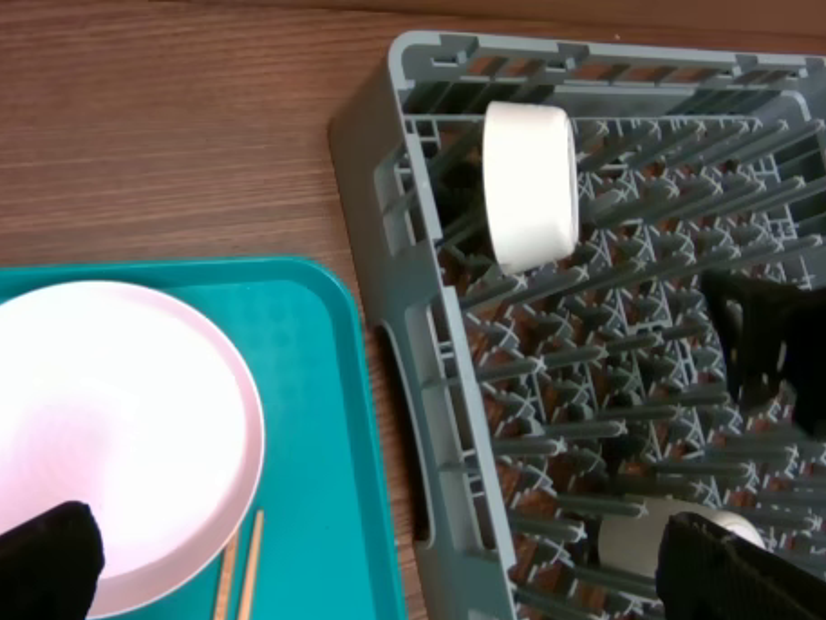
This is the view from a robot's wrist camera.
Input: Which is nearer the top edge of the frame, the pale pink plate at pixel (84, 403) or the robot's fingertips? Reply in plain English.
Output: The pale pink plate at pixel (84, 403) is nearer the top of the frame than the robot's fingertips.
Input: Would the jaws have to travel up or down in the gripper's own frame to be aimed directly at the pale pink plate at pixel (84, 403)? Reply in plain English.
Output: In the end effector's frame, the vertical direction toward the pale pink plate at pixel (84, 403) is down.
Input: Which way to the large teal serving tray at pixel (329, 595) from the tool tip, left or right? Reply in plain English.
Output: For alignment with the large teal serving tray at pixel (329, 595), the direction of travel is left.
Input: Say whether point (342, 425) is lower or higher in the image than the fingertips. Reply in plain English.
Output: In the image, point (342, 425) appears higher than the fingertips.
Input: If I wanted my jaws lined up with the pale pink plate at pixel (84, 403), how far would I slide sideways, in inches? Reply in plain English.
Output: Seen from the wrist camera, the pale pink plate at pixel (84, 403) is offset from the fingertips by 6.9 in left.
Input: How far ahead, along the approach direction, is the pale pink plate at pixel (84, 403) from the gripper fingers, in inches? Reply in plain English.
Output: The forward offset of the pale pink plate at pixel (84, 403) from the gripper's fingertips along the gripper's pointing direction is 8.5 in.
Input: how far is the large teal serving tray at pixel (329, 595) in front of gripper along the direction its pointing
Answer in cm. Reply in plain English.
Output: For the fingertips to be even with the large teal serving tray at pixel (329, 595), the arm must advance 19.1 cm.
